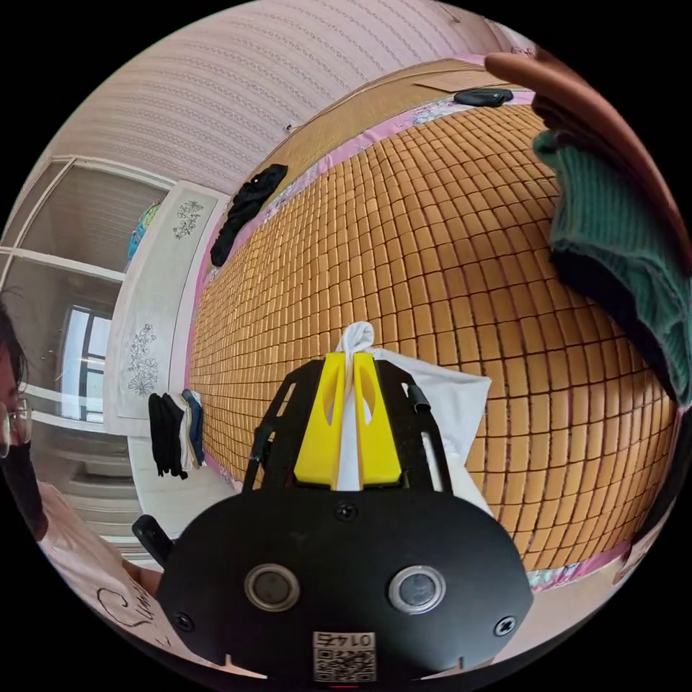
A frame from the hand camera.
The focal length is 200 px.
Check whether pixel 326,326 lies at a greater depth than pixel 406,333. Write 1 for yes and 0 for no.
1
Checking: how far is pixel 190,212 from pixel 468,430? Report lengths in inches.
75.6 in
